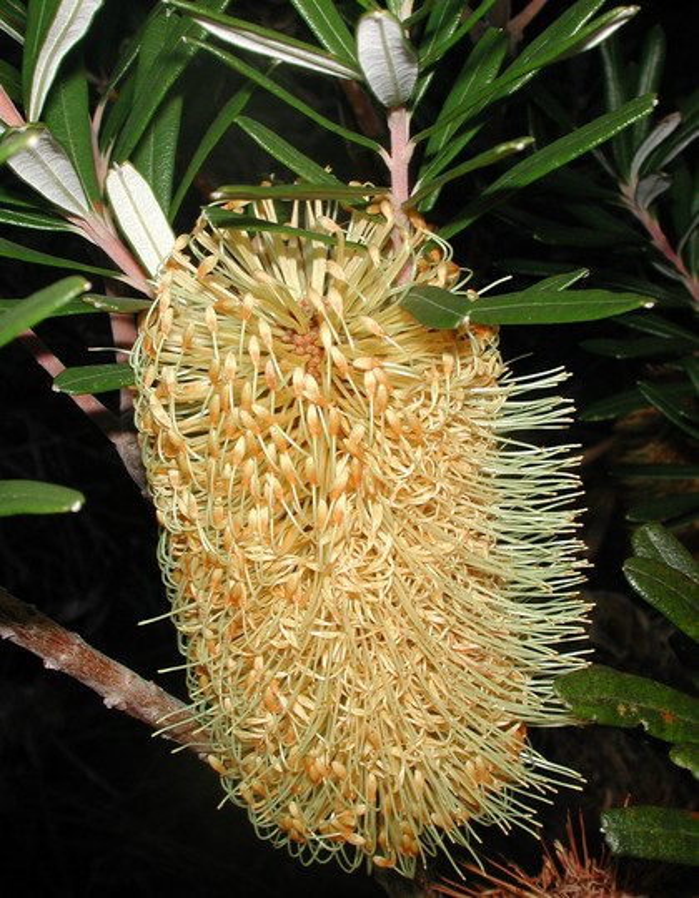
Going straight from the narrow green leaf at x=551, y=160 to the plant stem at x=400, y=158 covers 2.6 cm.
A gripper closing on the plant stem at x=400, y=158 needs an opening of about 0.4 cm.
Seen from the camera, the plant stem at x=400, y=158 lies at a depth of 25.4 cm.
